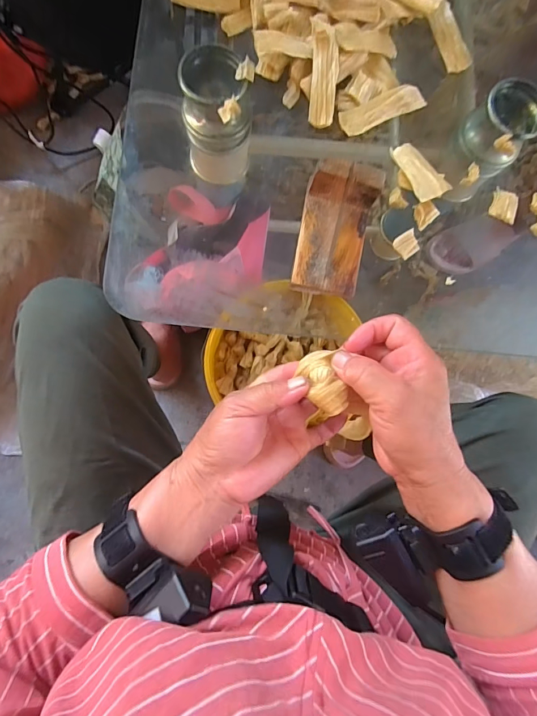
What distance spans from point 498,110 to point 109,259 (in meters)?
0.451

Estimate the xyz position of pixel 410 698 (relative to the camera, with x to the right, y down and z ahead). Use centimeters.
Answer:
(7.7, 18.5, 21.0)

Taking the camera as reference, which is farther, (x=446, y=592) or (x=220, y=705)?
(x=446, y=592)

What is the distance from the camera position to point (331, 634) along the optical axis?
245 millimetres

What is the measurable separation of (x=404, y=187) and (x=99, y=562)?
42.2 cm

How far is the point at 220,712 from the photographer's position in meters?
0.177

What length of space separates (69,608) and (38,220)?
689 millimetres

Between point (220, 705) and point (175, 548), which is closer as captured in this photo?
point (220, 705)

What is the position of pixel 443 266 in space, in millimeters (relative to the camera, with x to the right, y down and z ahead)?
(389, -203, 861)

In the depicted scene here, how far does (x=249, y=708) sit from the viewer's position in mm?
185

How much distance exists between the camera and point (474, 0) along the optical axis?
86.4 cm

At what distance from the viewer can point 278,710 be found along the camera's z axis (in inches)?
7.67

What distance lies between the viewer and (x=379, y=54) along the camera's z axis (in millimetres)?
402

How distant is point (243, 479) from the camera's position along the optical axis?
274 mm

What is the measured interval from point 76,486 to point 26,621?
11.1 centimetres

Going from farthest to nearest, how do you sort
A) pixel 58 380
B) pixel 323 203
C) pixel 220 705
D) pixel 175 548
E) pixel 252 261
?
pixel 252 261 → pixel 323 203 → pixel 58 380 → pixel 175 548 → pixel 220 705

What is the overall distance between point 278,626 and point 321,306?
484 millimetres

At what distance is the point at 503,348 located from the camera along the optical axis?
39.2 centimetres

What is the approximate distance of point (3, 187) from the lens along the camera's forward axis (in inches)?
28.66

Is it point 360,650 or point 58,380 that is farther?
point 58,380

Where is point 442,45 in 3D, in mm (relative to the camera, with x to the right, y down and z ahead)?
(191, -344, 426)

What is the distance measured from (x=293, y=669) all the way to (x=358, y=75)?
1.681 feet

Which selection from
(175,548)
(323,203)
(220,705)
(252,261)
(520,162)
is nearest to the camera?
(220,705)
